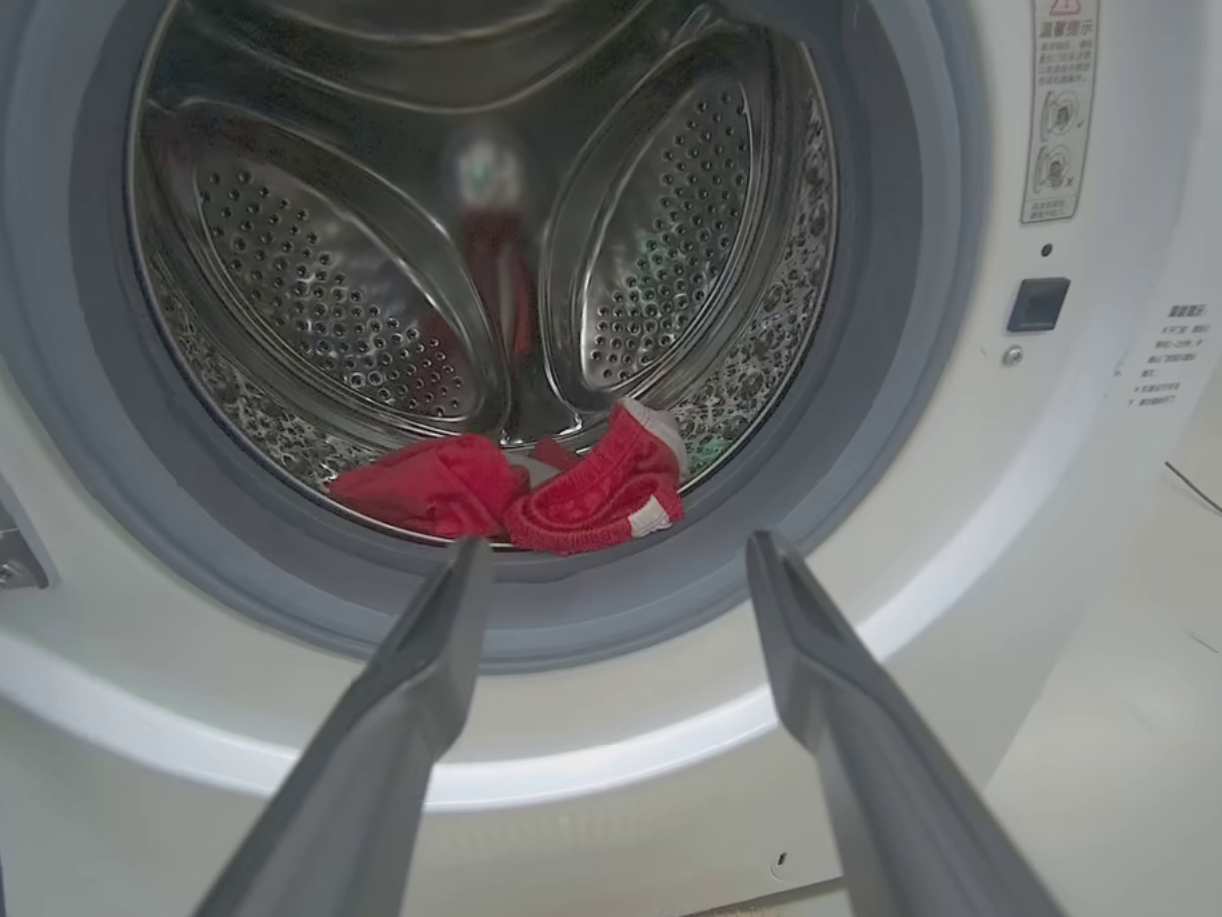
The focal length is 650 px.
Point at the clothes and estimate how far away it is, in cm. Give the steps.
Position in the image: (554, 497)
Edge pixels: (382, 521), (683, 459)
Size in the image = √((683 - 382)² + (521 - 459)²) = 307 px
Physical size ≈ 14.9 cm
Distance from the camera = focal length · physical size / size in the image = 650 · 14.9 / 307 = 31.5 cm
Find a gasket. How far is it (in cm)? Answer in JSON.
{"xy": [60, 411], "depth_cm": 17.3}
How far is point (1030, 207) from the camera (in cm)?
22.4
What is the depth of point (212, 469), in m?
0.226
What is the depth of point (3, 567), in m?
0.190
